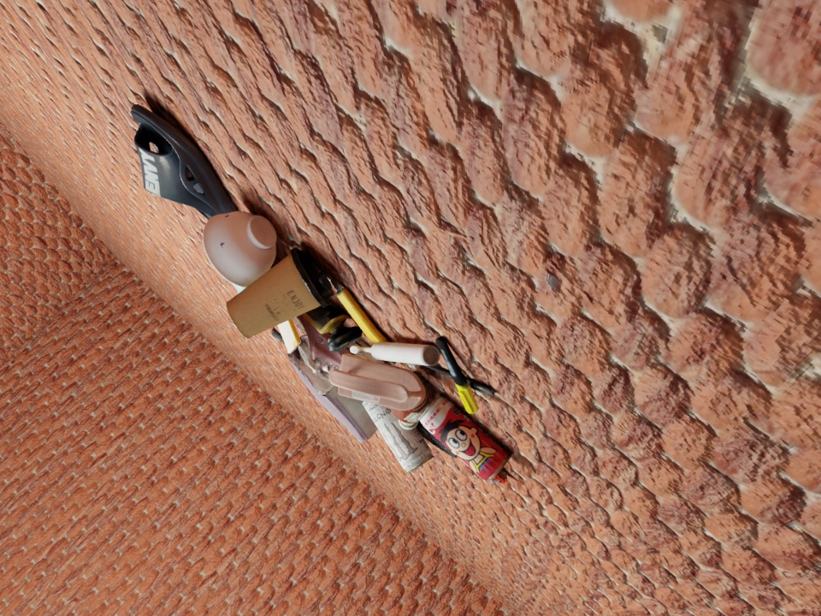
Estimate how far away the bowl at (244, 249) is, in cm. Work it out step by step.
Opposite edges: (239, 211), (239, 287)
Real size across the line of sight ≈ 10.8 cm
Size in the image = 287 − 211 = 76 px
Focal length ≈ 780 px
Distance from the camera = focal length × real size ÷ size in the image = 780 × 10.8 ÷ 76 = 110.8 cm
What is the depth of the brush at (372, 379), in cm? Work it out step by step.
Opposite edges: (328, 372), (426, 399)
Real size across the line of sight ≈ 14.4 cm
Size in the image = √((426 − 328)² + (399 − 372)²) = 102 px
Distance from the camera = focal length × real size ÷ size in the image = 780 × 14.4 ÷ 102 = 110.1 cm
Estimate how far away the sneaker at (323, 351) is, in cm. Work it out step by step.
Opposite edges: (303, 314), (352, 355)
Real size across the line of sight ≈ 10.5 cm
Size in the image = √((352 − 303)² + (355 − 314)²) = 64 px
Distance from the camera = focal length × real size ÷ size in the image = 780 × 10.5 ÷ 64 = 128.0 cm
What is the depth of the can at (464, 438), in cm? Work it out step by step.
Opposite edges: (425, 407), (503, 469)
Real size across the line of sight ≈ 14.4 cm
Size in the image = √((503 − 425)² + (469 − 407)²) = 100 px
Distance from the camera = focal length × real size ÷ size in the image = 780 × 14.4 ÷ 100 = 112.3 cm
